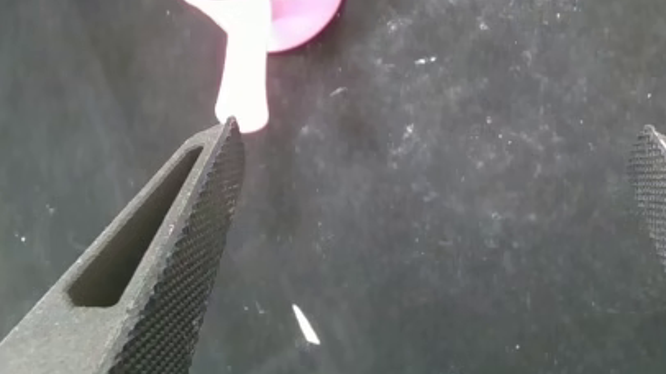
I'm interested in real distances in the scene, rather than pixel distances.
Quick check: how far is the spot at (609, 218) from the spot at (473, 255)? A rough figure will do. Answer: Approx. 6 centimeters
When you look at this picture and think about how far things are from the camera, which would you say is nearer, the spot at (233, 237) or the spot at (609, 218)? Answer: The spot at (609, 218)
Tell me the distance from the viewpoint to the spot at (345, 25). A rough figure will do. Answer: Approx. 31 centimeters
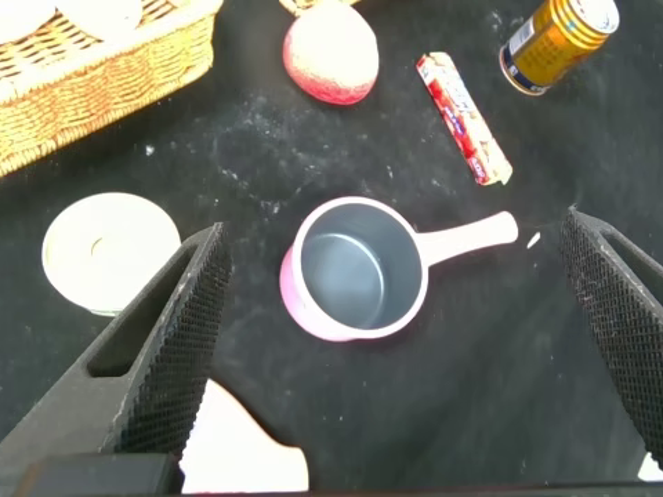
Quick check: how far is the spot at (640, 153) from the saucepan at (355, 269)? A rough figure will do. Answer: Approx. 38 centimeters
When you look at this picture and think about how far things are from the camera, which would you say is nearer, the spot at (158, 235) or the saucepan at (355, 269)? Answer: The spot at (158, 235)
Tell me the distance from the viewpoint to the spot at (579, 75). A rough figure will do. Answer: Approx. 48 centimeters
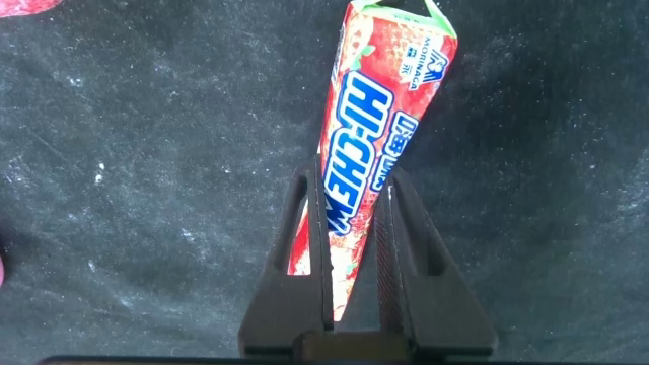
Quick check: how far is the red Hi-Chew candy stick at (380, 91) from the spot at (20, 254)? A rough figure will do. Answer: Approx. 18 centimeters
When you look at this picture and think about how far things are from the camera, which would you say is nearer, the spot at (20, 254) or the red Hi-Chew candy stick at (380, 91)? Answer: The red Hi-Chew candy stick at (380, 91)
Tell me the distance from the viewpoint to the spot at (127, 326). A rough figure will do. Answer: Approx. 18 centimeters
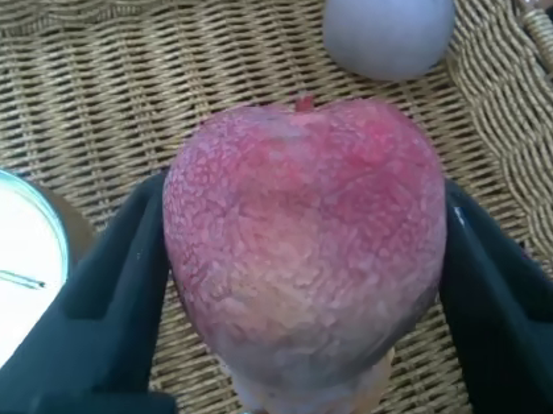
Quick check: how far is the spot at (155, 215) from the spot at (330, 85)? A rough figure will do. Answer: Approx. 18 centimeters
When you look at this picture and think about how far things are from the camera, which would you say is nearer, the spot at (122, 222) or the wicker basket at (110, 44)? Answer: The spot at (122, 222)
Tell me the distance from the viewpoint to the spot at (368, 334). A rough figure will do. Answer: Approx. 8 centimeters
